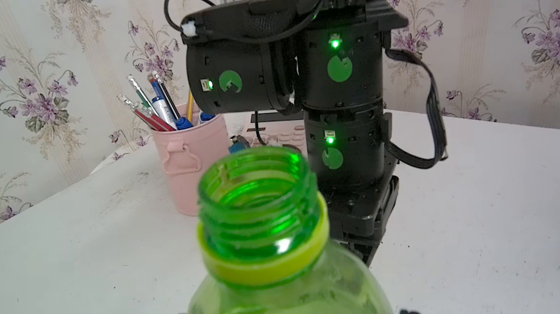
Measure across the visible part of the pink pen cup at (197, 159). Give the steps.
Real span ~ 7.9 cm
Edge pixels: (164, 171), (228, 150)
Span in the image = sqrt((228 - 164)**2 + (171 - 150)**2) = 67 px
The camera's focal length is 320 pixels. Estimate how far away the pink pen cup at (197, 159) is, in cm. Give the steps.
Distance from the camera = focal length * real span / span in the image = 320 * 7.9 / 67 = 37.7 cm
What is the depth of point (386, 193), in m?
0.216
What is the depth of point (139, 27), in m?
0.634
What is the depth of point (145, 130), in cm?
66.6
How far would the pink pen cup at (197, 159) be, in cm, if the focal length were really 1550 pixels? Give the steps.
Distance from the camera = focal length * real span / span in the image = 1550 * 7.9 / 67 = 182.8 cm
